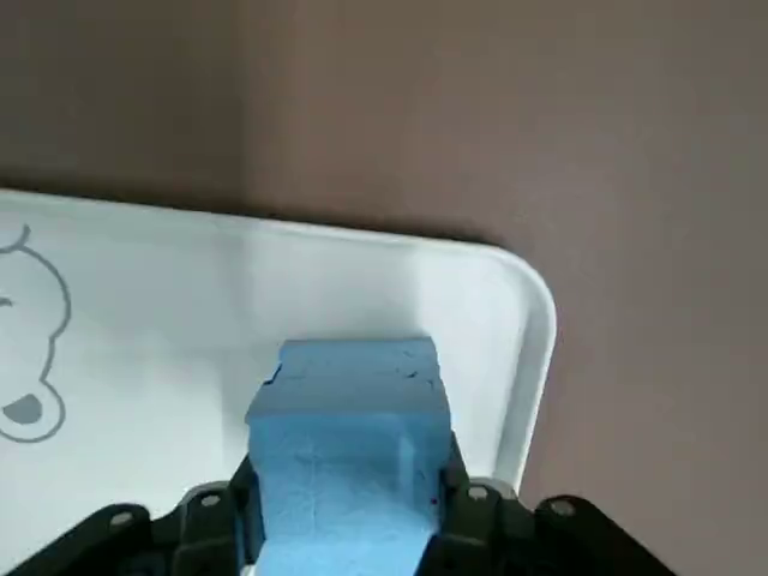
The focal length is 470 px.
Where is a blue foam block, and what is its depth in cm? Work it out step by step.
Pixel: (352, 414)
Endpoints: (250, 460), (450, 455)
Apparent span = √((450 − 250)² + (460 − 455)²) = 200 px
Physical span ≈ 5.5 cm
Depth = focal length × physical span ÷ apparent span = 470 × 5.5 ÷ 200 = 12.9 cm
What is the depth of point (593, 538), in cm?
9.1
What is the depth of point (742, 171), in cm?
16.7
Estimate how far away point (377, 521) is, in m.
0.13
